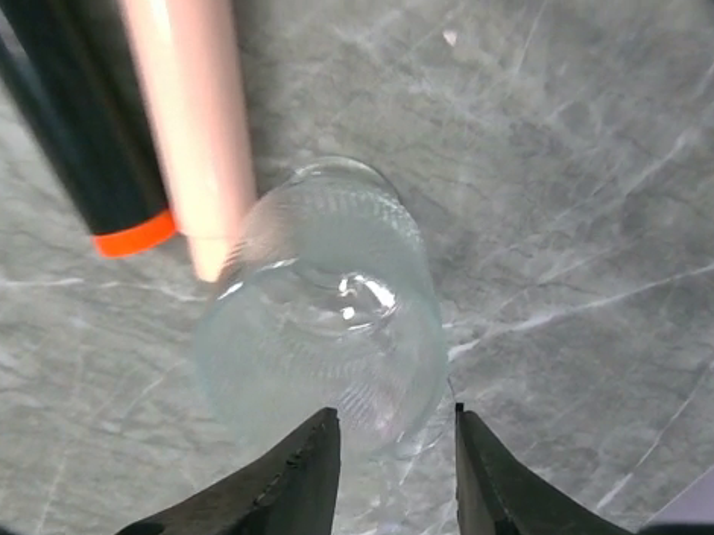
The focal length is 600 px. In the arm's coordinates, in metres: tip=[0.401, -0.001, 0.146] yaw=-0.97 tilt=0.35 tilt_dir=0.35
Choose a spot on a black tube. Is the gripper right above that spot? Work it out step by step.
Black tube: at (26, 28)
Going straight down, the gripper lands at: (380, 239)
Gap right in the picture ≈ -0.107 m
Gap up in the picture ≈ 0.084 m
Picture right, in the arm's axes = (cos(yaw), sin(yaw)) = (cos(-0.97), sin(-0.97)) = (0.565, -0.825)
Picture up, in the arm's axes = (-sin(yaw), cos(yaw)) = (0.825, 0.565)
Move = gap right × picture right + gap up × picture up = -0.107 × (0.565, -0.825) + 0.084 × (0.825, 0.565) = (0.009, 0.136) m
New position = tip + move = (0.401, -0.001) + (0.009, 0.136) = (0.410, 0.135) m
Length of the move = √(0.009² + 0.136²) = 0.136 m
Lined up (within 0.02 m)? 0.136 ≥ 0.02, so no
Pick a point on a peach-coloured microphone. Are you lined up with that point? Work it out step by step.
Peach-coloured microphone: at (178, 25)
Going straight down, the gripper lands at: (380, 239)
Gap right in the picture ≈ -0.061 m
Gap up in the picture ≈ 0.084 m
Picture right, in the arm's axes = (cos(yaw), sin(yaw)) = (cos(-0.97), sin(-0.97)) = (0.565, -0.825)
Picture up, in the arm's axes = (-sin(yaw), cos(yaw)) = (0.825, 0.565)
Move = gap right × picture right + gap up × picture up = -0.061 × (0.565, -0.825) + 0.084 × (0.825, 0.565) = (0.035, 0.098) m
New position = tip + move = (0.401, -0.001) + (0.035, 0.098) = (0.436, 0.097) m
Length of the move = √(0.035² + 0.098²) = 0.104 m
Lined up (within 0.02 m)? 0.104 ≥ 0.02, so no
